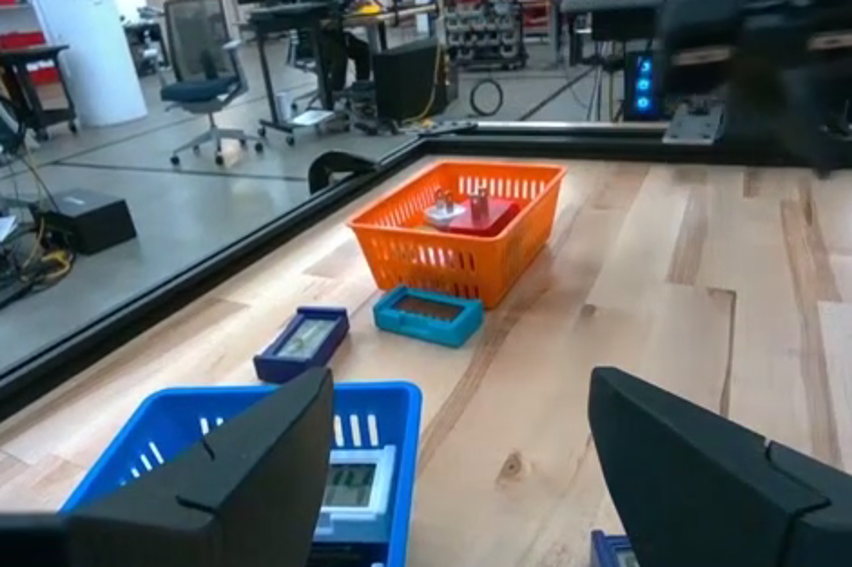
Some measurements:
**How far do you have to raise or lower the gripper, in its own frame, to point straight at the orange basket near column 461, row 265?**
Move the gripper 2.4 inches down.

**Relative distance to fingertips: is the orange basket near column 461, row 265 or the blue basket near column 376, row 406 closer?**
The blue basket is nearest.

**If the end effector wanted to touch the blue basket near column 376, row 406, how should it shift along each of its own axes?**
Go 1.0 inches left, 2.7 inches down and 4.2 inches forward.

